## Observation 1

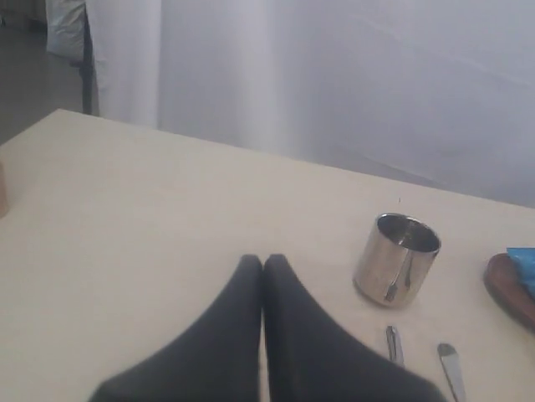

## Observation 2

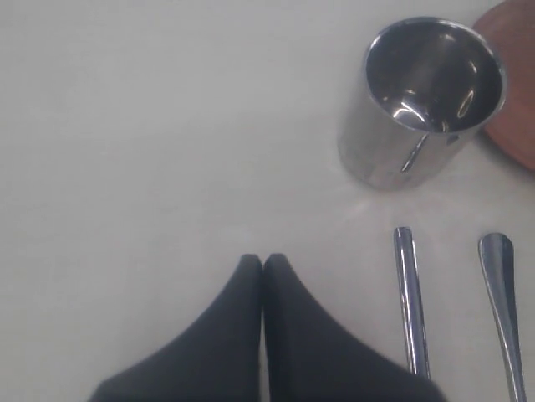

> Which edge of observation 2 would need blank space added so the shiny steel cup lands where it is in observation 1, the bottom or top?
top
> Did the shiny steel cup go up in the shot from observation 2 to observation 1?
no
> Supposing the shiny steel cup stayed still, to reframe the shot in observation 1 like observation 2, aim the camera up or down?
down
